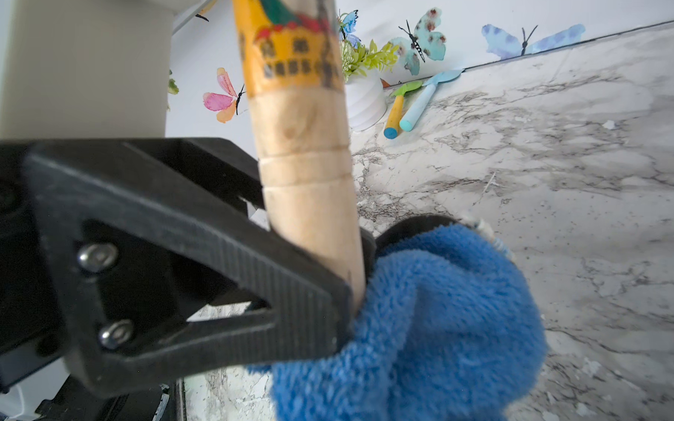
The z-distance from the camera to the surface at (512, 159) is 30.1 cm.
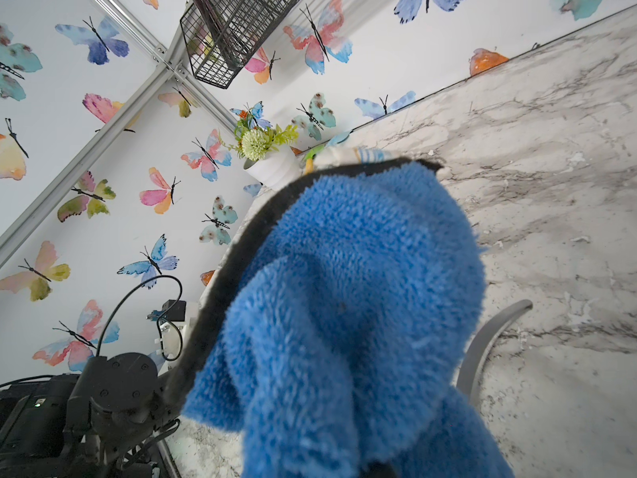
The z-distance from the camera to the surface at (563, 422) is 19.3 cm.
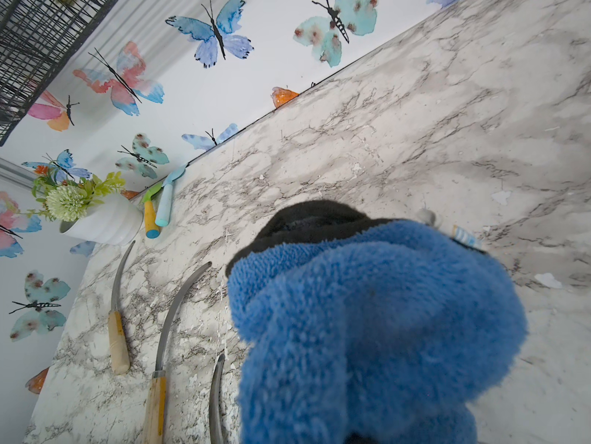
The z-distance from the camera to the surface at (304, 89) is 51.6 cm.
